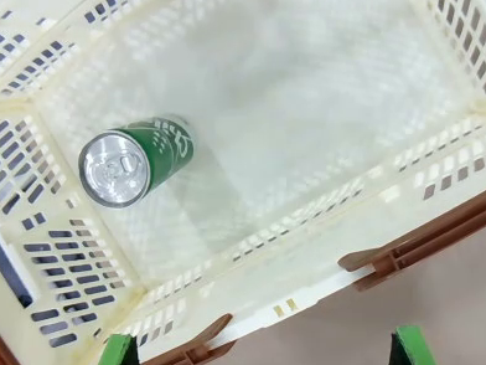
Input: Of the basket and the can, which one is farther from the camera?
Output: The basket
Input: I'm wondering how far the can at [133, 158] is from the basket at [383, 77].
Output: 0.222 metres
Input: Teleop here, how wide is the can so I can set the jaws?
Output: 0.045 metres
